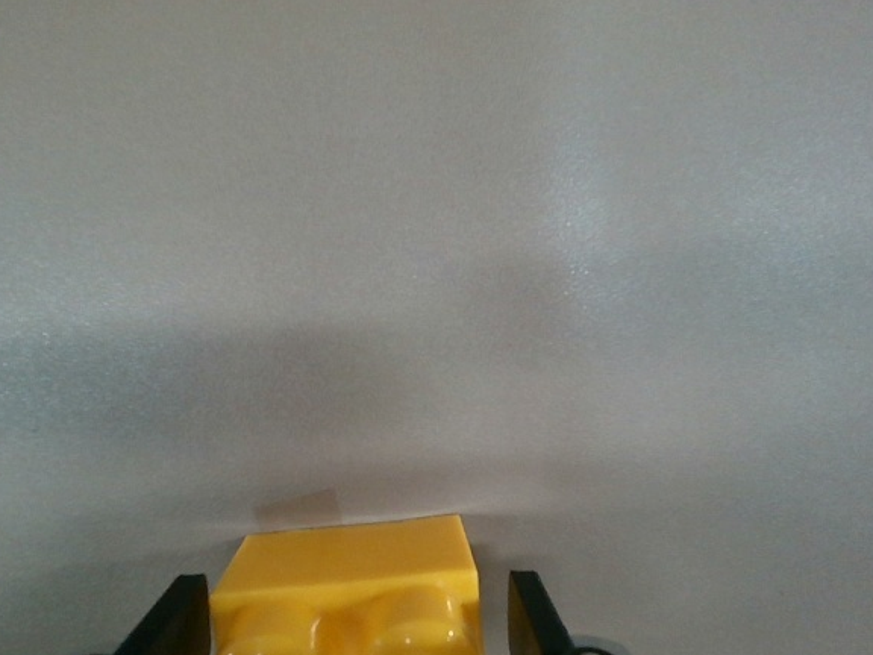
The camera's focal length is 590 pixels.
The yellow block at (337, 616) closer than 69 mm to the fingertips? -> yep
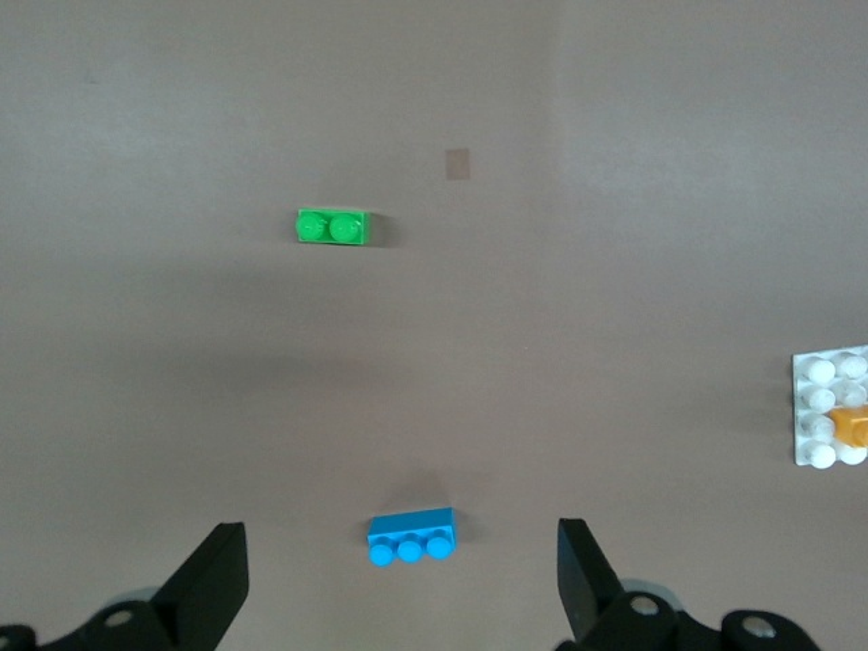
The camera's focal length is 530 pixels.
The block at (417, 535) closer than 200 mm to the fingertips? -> nope
